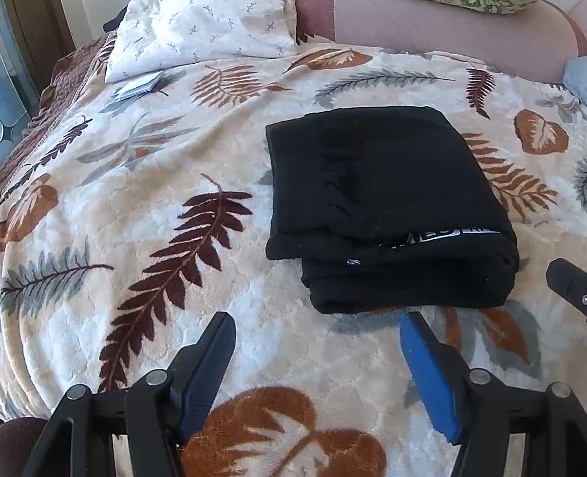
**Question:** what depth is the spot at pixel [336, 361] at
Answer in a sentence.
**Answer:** It's 17.2 cm away.

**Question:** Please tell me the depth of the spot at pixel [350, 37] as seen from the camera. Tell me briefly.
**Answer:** Close to 51.1 cm.

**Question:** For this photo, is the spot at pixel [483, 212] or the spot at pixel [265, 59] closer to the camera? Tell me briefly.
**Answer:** Closer: the spot at pixel [483, 212]

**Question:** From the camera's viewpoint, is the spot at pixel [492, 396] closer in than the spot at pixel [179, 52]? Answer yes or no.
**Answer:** Yes.

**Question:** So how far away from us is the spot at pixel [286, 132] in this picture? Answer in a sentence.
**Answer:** I'd estimate 23.5 cm.

